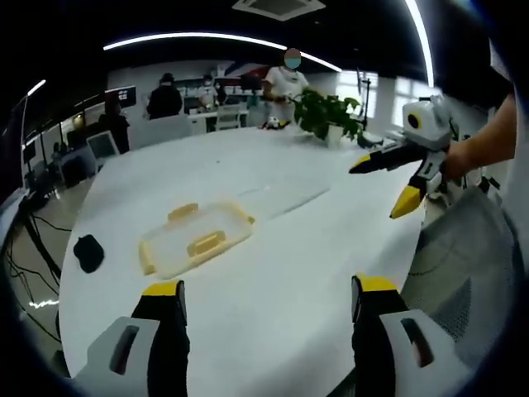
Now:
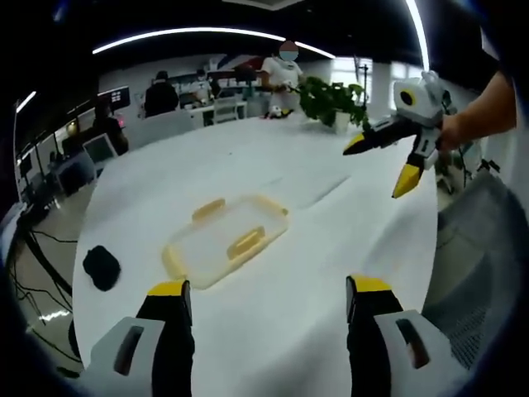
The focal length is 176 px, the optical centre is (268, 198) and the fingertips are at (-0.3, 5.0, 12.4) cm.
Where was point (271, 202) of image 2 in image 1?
[240, 210]
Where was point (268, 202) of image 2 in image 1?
[237, 209]
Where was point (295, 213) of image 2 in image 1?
[263, 222]
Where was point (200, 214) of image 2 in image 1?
[174, 216]
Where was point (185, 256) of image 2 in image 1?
[156, 251]
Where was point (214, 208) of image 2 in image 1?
[187, 211]
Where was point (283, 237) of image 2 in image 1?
[246, 243]
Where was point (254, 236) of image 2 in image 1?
[213, 239]
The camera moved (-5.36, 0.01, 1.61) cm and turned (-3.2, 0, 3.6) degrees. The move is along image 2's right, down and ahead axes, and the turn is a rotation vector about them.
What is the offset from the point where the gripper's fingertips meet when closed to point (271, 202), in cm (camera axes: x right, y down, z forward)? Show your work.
Match in image 1: (240, 210)
Lens distortion: small
Without the rotation = (240, 210) rotated by (3.2, 0, -3.6) degrees = (241, 202)
Shift in x = 241 - 271 = -30 px
Pixels from centre = 241 - 268 = -27 px
Depth = (focal length * move right - pixels from centre * move ahead) / shift = (176 * (-5.36) - (-27) * 1.61) / (-30) = (-943.36 - (-43.47)) / (-30) = -899.89 / (-30) = 30.0 cm
Right of the camera = (x - centre x) * depth / focal length = (271 - 268) * 30.0 / 176 = 0.5 cm
Down from the camera = (y - centre y) * depth / focal length = (202 - 198) * 30.0 / 176 = 0.7 cm
Offset = (right, down, depth) - fingertips = (0.5, 0.7, 30.0) - (-0.3, 5.0, 12.4) = (0.8, -4.3, 17.6) cm
Between the fingers? no
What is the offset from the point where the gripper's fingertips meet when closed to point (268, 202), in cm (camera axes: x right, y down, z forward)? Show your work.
Match in image 1: (237, 209)
Lens distortion: small
Without the rotation = (237, 209) rotated by (3.2, 0, -3.6) degrees = (238, 201)
Shift in x = 238 - 268 = -30 px
Pixels from centre = 238 - 268 = -30 px
Depth = (focal length * move right - pixels from centre * move ahead) / shift = (176 * (-5.36) - (-30) * 1.61) / (-30) = (-943.36 - (-48.3)) / (-30) = -895.06 / (-30) = 29.8 cm
Right of the camera = (x - centre x) * depth / focal length = (268 - 268) * 29.8 / 176 = 0.0 cm
Down from the camera = (y - centre y) * depth / focal length = (202 - 198) * 29.8 / 176 = 0.7 cm
Offset = (right, down, depth) - fingertips = (0.0, 0.7, 29.8) - (-0.3, 5.0, 12.4) = (0.3, -4.3, 17.4) cm
Between the fingers? no
